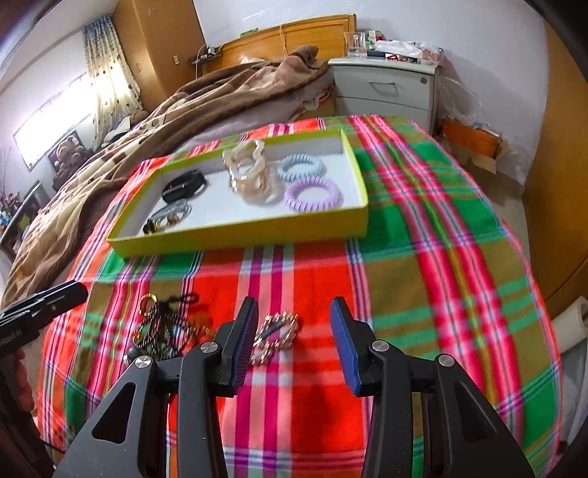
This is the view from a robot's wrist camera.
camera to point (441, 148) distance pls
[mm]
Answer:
246 mm
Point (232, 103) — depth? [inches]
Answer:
22.7 in
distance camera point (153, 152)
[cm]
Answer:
49.0 cm
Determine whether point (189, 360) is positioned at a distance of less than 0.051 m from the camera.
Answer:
No
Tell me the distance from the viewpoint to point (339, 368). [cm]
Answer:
12.0 cm
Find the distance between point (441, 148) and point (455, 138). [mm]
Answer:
783 mm
